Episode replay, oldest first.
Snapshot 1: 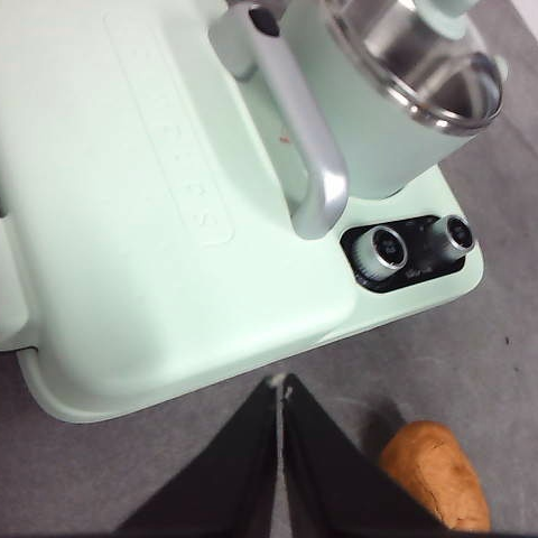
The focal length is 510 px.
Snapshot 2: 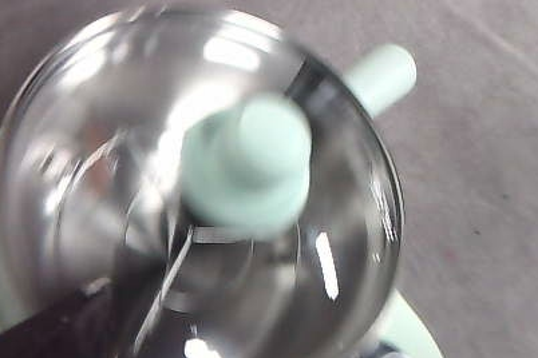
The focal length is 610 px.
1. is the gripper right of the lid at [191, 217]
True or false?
True
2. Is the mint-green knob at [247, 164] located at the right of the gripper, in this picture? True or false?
False
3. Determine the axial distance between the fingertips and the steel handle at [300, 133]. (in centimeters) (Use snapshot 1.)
Approx. 16.6 centimetres
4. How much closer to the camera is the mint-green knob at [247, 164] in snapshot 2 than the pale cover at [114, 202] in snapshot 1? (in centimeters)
3.2 centimetres
